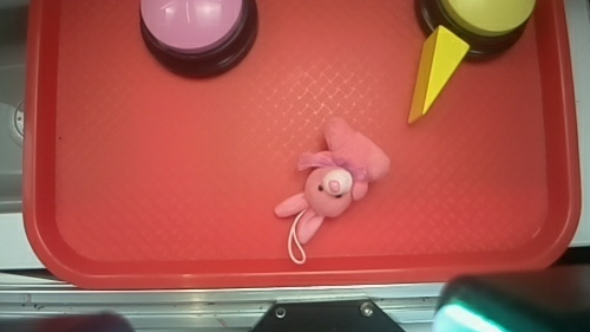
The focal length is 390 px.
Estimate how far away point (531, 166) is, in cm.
29.0
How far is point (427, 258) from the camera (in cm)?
28.0
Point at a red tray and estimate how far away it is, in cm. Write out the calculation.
Position in the image: (170, 230)
Opposite edges: (26, 99), (572, 99)
Apparent size = 572 − 26 = 546 px
True size ≈ 40.5 cm
Depth = focal length × true size / apparent size = 390 × 40.5 / 546 = 28.9 cm
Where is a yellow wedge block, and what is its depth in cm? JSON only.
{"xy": [439, 70], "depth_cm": 25.8}
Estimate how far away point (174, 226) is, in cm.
28.1
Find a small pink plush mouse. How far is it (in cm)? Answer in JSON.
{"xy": [334, 186], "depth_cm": 25.4}
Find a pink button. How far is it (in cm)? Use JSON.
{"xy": [195, 10], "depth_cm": 25.5}
